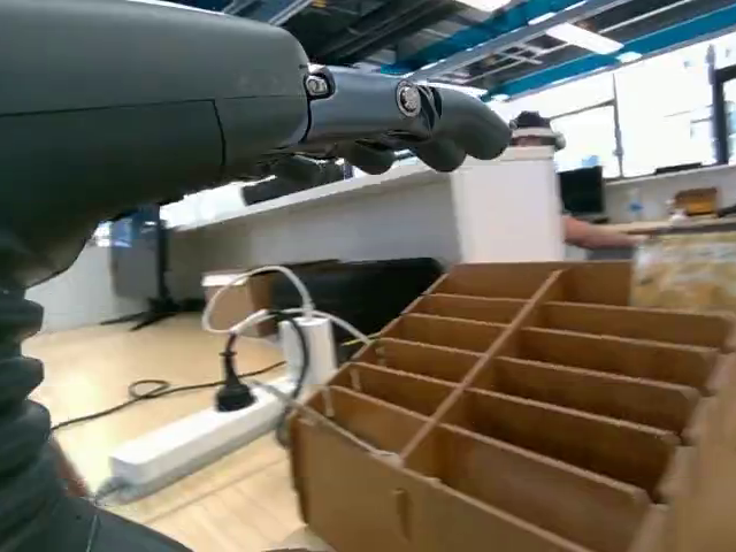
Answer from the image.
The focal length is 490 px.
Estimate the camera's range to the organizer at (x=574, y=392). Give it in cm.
23 centimeters
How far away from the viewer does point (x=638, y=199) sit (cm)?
262 centimeters
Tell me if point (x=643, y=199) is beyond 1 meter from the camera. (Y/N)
Y
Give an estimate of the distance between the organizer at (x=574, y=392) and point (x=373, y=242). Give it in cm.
75 centimeters
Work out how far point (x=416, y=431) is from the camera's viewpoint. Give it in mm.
255 millimeters
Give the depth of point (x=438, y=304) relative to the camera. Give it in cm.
36 centimeters
